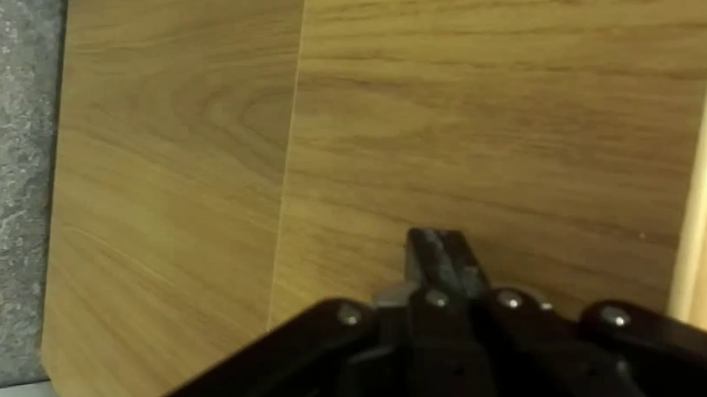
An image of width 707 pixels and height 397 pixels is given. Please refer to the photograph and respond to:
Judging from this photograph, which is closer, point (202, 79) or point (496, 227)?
point (496, 227)

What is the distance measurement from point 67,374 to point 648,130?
0.65 metres

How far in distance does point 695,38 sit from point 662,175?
0.03 metres

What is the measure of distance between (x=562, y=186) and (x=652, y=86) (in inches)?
1.28

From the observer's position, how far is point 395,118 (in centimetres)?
22.0

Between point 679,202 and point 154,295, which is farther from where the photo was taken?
point 154,295

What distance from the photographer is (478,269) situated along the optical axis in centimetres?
14.4

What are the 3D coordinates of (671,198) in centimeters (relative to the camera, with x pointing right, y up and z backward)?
(7.2, 0.0, -14.9)

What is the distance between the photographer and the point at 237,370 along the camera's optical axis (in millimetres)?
104

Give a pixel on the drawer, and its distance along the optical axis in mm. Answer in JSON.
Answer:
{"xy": [511, 92], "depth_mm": 185}

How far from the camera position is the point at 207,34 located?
0.42 m

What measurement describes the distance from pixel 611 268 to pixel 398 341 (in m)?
0.07

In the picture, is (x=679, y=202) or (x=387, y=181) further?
(x=387, y=181)

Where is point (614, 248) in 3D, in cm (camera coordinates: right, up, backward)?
(6.3, -1.2, -15.9)

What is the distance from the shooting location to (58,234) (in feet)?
2.38

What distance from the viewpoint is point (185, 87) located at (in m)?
0.44

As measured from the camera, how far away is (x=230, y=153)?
38.0 centimetres

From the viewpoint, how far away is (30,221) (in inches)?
33.30
